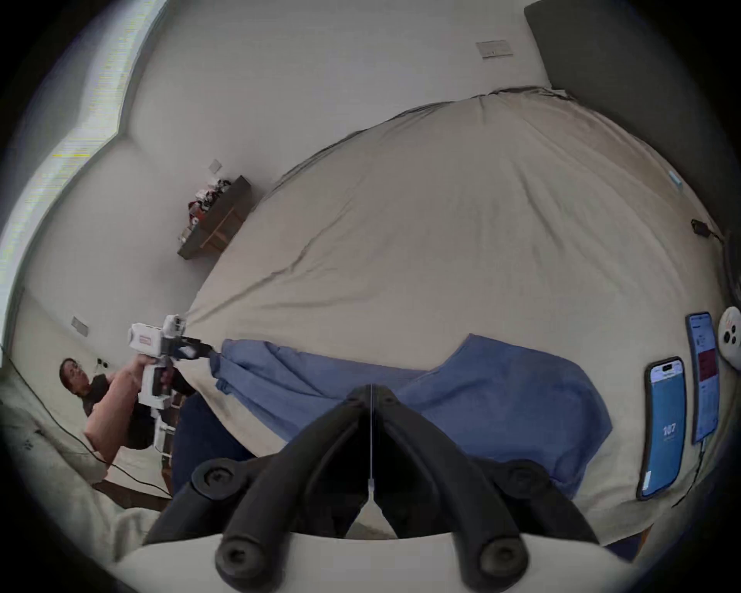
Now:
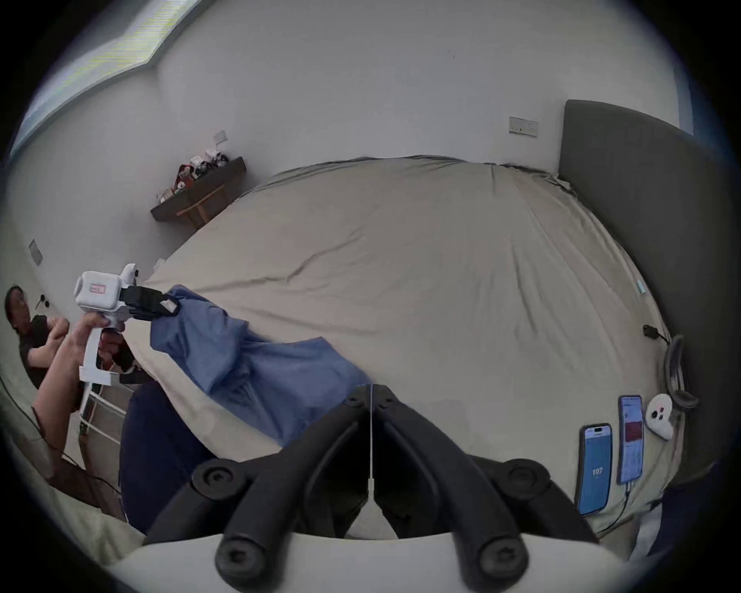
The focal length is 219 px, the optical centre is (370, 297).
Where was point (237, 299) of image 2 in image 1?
[253, 301]
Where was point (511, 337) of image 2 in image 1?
[530, 261]
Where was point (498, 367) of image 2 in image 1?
[518, 302]
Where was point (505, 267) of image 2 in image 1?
[510, 186]
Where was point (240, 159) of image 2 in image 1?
[241, 178]
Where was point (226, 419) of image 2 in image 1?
[251, 412]
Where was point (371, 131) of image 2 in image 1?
[348, 107]
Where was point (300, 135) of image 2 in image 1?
[285, 136]
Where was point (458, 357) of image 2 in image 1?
[466, 300]
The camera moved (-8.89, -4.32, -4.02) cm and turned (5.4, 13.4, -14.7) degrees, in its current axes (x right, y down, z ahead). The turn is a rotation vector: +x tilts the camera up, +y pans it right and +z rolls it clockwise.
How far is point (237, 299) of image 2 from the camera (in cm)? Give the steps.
Match in image 1: (253, 301)
Lens distortion: too large to triangulate
Depth: about 48.9 cm
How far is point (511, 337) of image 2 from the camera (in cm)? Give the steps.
Match in image 1: (530, 261)
Lens distortion: too large to triangulate
Depth: about 32.4 cm
